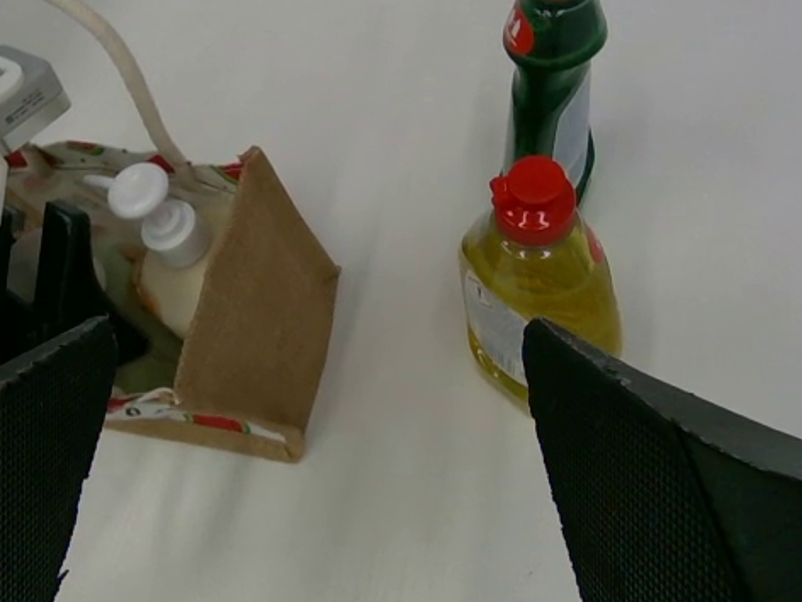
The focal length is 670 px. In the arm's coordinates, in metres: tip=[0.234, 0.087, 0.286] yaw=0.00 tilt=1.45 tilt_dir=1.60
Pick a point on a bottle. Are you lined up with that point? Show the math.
Bottle: pixel (554, 33)
Spot straight below the gripper: (444, 530)
Offset right in the picture ~ 0.089 m
Offset up in the picture ~ 0.189 m
Picture right, in the arm's axes = (cos(yaw), sin(yaw)) = (cos(0.00), sin(0.00)) = (1.000, 0.000)
Picture up, in the arm's axes = (-sin(yaw), cos(yaw)) = (0.000, 1.000)
Move = offset right * picture right + offset up * picture up = 0.089 * (1.000, 0.000) + 0.189 * (0.000, 1.000) = (0.089, 0.189) m
Goal = tip + move = (0.234, 0.087) + (0.089, 0.189) = (0.323, 0.276) m
Length of the move = sqrt(0.089**2 + 0.189**2) = 0.209 m
Lined up (within 0.02 m)? 0.209 >= 0.02, so no
